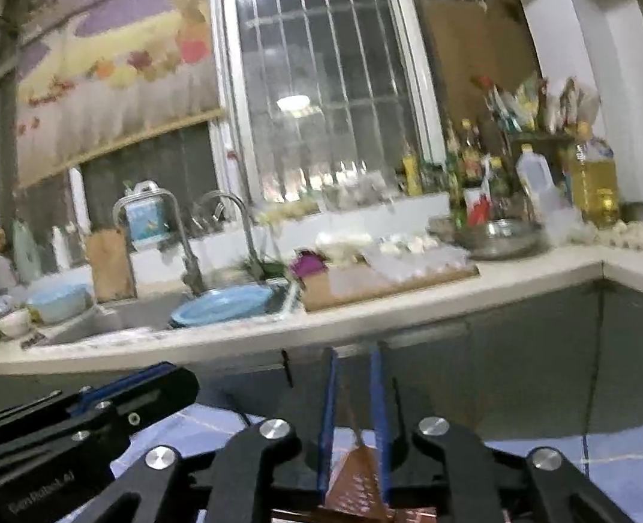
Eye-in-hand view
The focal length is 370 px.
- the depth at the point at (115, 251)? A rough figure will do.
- From the lens, the point at (115, 251) is about 121 cm away.
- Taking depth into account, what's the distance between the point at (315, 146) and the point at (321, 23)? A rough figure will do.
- The distance of the point at (315, 146) from the point at (321, 23) is about 55 cm.
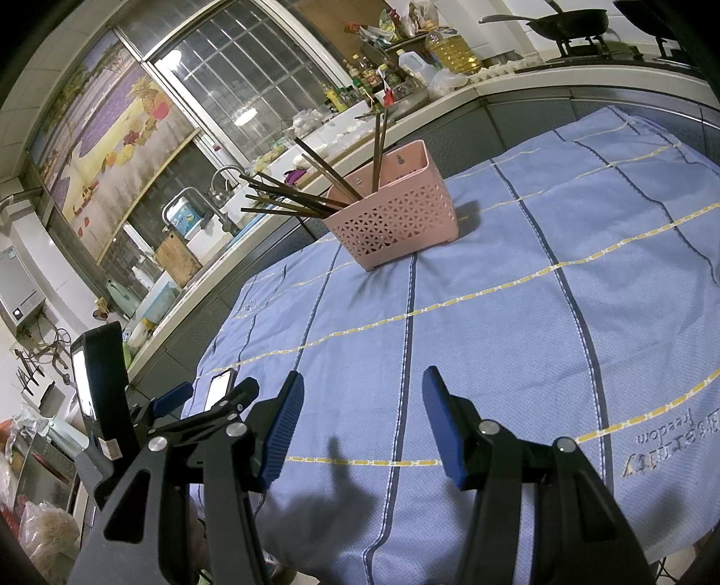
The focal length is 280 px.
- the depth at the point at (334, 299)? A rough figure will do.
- From the lens, the point at (334, 299) is about 41 cm away.
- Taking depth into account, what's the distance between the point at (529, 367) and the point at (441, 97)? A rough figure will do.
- The distance of the point at (529, 367) from the point at (441, 97) is about 105 cm.
